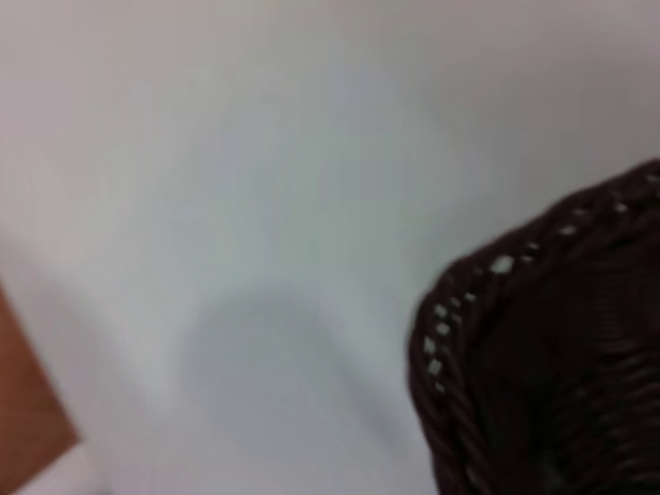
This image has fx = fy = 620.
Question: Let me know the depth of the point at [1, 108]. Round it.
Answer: 33 cm

